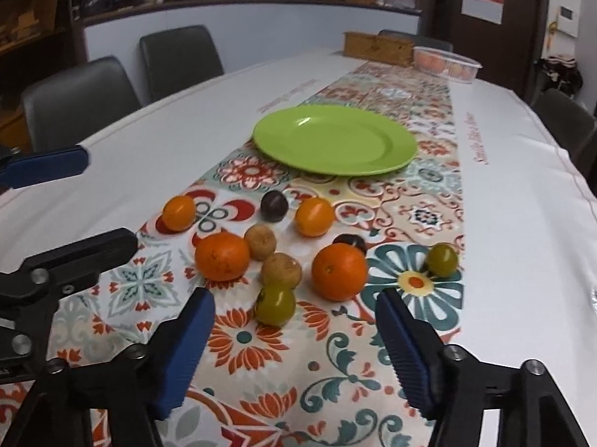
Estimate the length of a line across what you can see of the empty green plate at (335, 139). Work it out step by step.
Real size ~ 21.9 cm
Edge pixels: (252, 132), (418, 148)
Apparent size = sqrt((418 - 252)**2 + (148 - 132)**2) = 167 px
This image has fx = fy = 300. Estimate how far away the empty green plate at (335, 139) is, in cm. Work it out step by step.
Depth = focal length * real size / apparent size = 300 * 21.9 / 167 = 39.3 cm
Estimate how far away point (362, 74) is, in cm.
79.3
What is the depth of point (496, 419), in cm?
12.7
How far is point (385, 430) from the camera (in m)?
0.134
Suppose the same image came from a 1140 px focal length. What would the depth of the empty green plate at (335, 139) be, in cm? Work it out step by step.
Depth = focal length * real size / apparent size = 1140 * 21.9 / 167 = 149.5 cm
